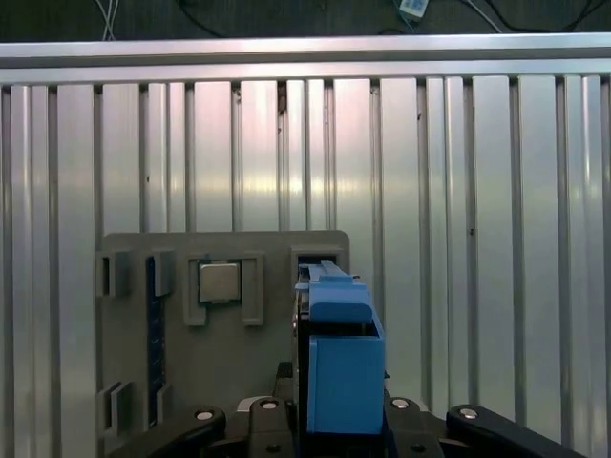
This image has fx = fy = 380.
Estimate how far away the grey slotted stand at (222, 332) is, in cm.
31.6
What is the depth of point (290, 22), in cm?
116.9
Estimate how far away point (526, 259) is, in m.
0.322
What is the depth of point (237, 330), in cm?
31.3
